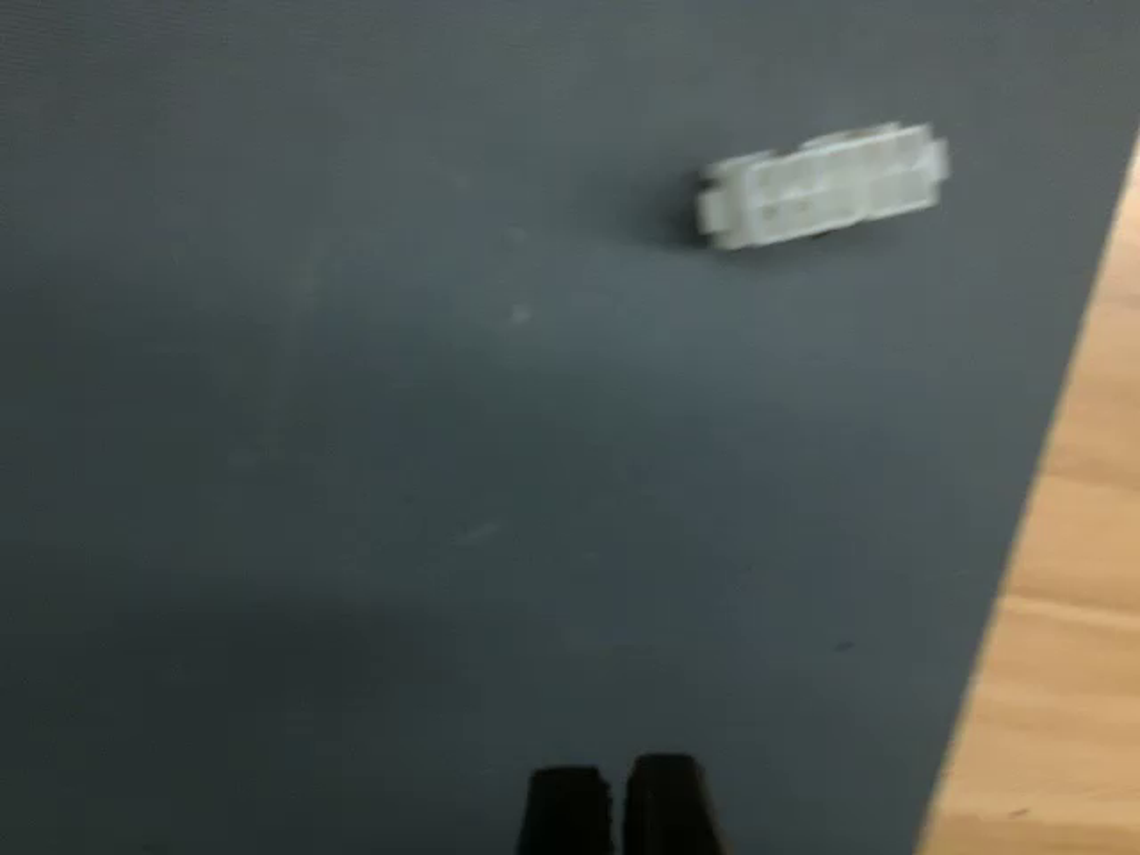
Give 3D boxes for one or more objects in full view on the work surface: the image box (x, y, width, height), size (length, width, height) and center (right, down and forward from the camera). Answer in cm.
- white plastic connector: [696, 123, 253, 126], [3.1, 1.1, 2.4], [3.1, -3.2, 14.4] cm

